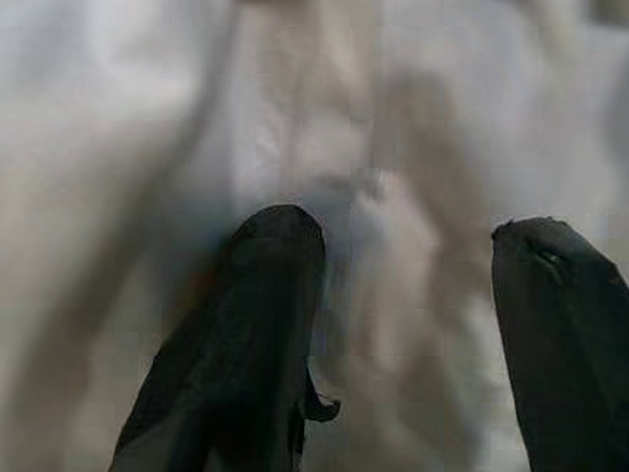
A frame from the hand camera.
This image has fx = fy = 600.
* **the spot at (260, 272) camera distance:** 76 mm
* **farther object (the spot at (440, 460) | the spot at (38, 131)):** The spot at (440, 460)
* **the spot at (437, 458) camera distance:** 115 mm
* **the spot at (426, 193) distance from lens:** 106 mm
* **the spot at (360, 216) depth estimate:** 106 mm
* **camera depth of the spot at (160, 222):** 86 mm
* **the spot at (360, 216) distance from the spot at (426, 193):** 13 mm
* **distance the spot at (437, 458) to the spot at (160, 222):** 70 mm
